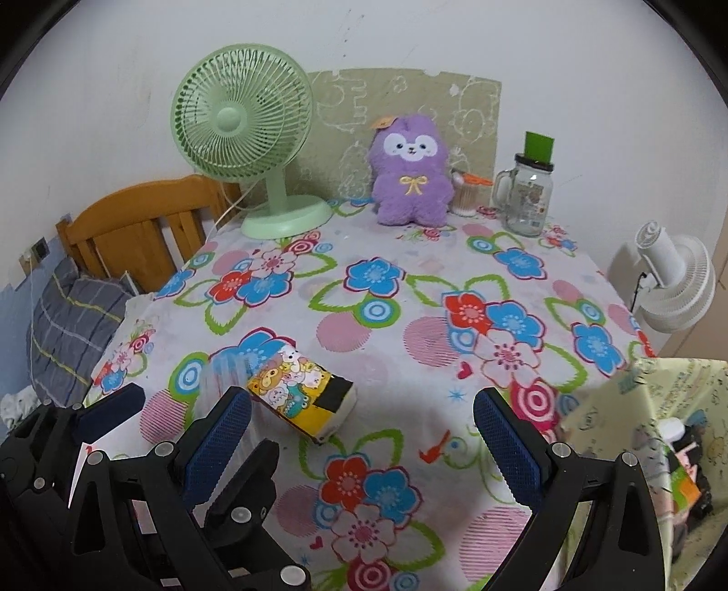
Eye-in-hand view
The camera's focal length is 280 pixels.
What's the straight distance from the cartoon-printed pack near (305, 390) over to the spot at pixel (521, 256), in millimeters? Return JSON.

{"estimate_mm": 364}

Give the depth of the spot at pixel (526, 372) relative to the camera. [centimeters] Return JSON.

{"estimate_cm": 22.3}

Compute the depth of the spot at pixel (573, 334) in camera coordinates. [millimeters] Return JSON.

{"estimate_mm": 251}

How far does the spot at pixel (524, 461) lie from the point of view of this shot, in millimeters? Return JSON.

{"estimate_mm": 65}

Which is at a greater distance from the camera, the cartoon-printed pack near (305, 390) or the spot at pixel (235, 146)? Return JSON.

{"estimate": "spot at pixel (235, 146)"}

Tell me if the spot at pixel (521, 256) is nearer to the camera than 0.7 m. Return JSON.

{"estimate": true}

